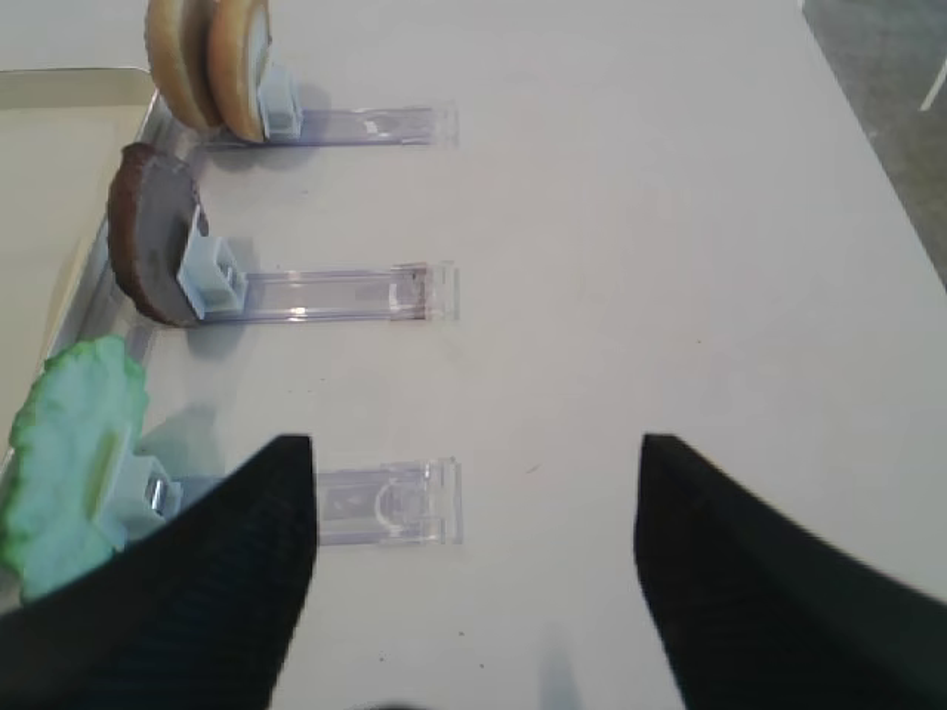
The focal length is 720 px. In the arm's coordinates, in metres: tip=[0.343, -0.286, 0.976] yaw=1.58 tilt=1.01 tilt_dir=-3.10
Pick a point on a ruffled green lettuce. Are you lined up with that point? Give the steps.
Ruffled green lettuce: at (67, 460)
Going straight down, the gripper lands at: (490, 701)
Gap right in the image ≈ -0.152 m
Gap up in the image ≈ 0.066 m
Image right, in the arm's axes = (cos(yaw), sin(yaw)) = (cos(1.58), sin(1.58)) = (-0.009, 1.000)
Image up, in the arm's axes = (-sin(yaw), cos(yaw)) = (-1.000, -0.009)
Move = gap right × image right + gap up × image up = -0.152 × (-0.009, 1.000) + 0.066 × (-1.000, -0.009) = (-0.065, -0.153) m
Goal = tip + move = (0.343, -0.286) + (-0.065, -0.153) = (0.278, -0.439) m
Length of the move = √((-0.065)² + (-0.153)²) = 0.166 m
Lined up (within 0.02 m)? 0.166 ≥ 0.02, so no
